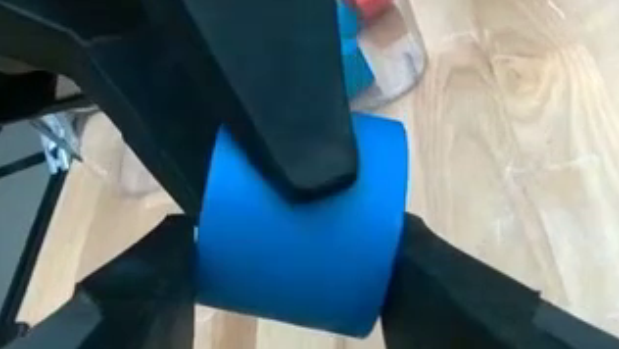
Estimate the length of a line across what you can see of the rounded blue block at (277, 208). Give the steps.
Real span ≈ 2.9 cm
Endpoints: (206, 194), (400, 233)
Span in the image = √((400 - 206)² + (233 - 194)²) = 198 px
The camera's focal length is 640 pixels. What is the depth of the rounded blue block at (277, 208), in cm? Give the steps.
Depth = focal length × real span / span in the image = 640 × 2.9 / 198 = 9.4 cm
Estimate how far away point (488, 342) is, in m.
0.069
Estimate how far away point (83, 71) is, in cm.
13.0
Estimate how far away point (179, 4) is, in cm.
9.4
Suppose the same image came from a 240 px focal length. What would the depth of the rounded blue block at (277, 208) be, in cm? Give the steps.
Depth = focal length × real span / span in the image = 240 × 2.9 / 198 = 3.5 cm
